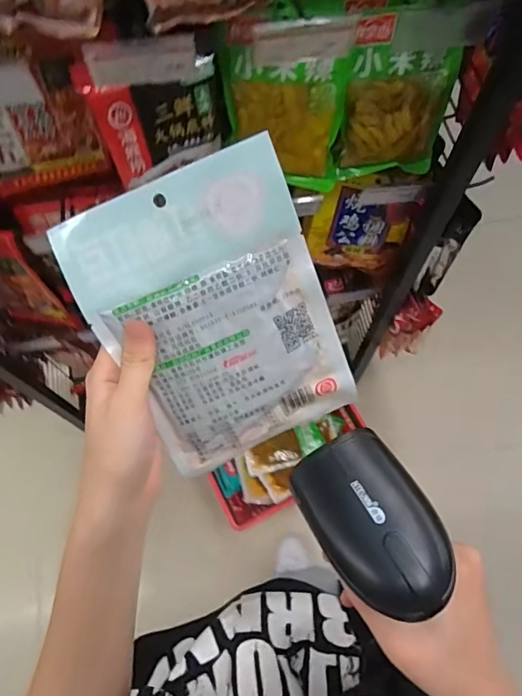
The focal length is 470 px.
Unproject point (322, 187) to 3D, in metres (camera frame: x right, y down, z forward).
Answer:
(0.088, -0.229, 0.670)

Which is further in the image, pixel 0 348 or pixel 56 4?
pixel 0 348

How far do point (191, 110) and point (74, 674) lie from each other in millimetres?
552

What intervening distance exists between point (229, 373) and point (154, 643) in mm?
328

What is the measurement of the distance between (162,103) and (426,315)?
676 mm

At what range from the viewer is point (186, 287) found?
0.945 feet

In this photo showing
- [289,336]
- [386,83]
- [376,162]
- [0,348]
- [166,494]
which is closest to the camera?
[289,336]

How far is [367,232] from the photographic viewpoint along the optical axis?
0.836m

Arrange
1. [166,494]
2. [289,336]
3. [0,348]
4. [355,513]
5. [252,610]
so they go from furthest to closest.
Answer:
1. [166,494]
2. [0,348]
3. [252,610]
4. [289,336]
5. [355,513]

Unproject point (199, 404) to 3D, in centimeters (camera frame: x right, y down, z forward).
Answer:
(-4.2, 3.9, 32.2)

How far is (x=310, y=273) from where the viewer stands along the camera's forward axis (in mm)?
300

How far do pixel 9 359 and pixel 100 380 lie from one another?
81.6 centimetres

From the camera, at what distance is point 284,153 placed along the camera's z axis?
0.650m

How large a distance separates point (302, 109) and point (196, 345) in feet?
1.422

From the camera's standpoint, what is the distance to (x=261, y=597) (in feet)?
1.526

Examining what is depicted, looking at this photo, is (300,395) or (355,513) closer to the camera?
(355,513)

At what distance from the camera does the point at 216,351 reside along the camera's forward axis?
0.304 meters

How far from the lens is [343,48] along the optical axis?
0.481m

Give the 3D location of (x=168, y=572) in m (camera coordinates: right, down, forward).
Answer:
(-0.241, 0.587, 1.229)

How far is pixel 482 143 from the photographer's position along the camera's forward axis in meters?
0.574

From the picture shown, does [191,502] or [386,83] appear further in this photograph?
[191,502]

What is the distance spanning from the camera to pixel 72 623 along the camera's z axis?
0.287 meters

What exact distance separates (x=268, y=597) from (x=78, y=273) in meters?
0.371
